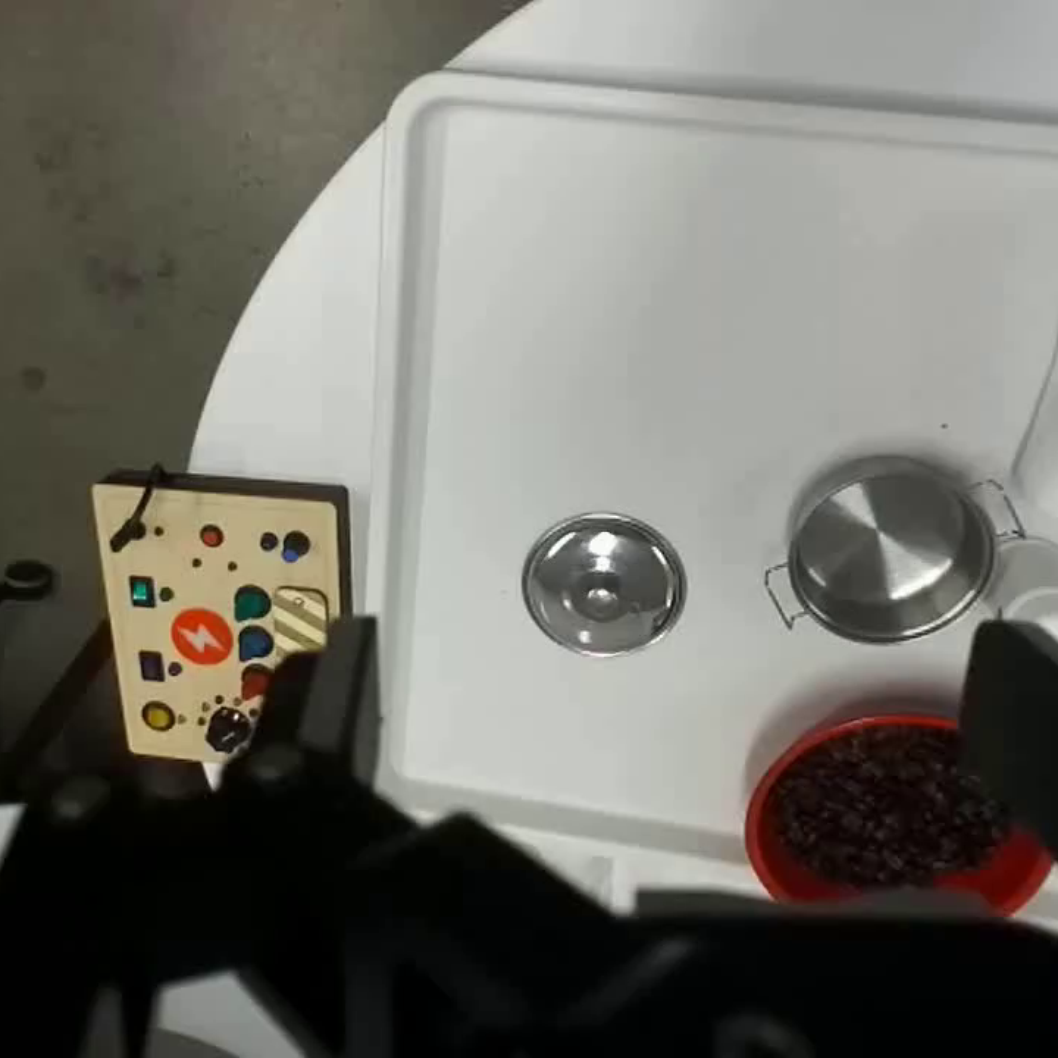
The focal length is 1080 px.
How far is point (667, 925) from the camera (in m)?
0.093
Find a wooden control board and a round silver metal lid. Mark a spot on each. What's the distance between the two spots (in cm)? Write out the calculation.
Wooden control board: pixel (224, 548), depth: about 64.5 cm
Round silver metal lid: pixel (603, 575), depth: about 62.7 cm
Offset across the image: about 22.5 cm
Depth offset = 64.5 - 62.7 = 1.8 cm
Total distance = sqrt(offset across the image^2 + depth offset^2) = sqrt(22.5^2 + 1.8^2) = 22.6 cm
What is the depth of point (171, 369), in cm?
143.3
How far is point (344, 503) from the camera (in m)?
0.629
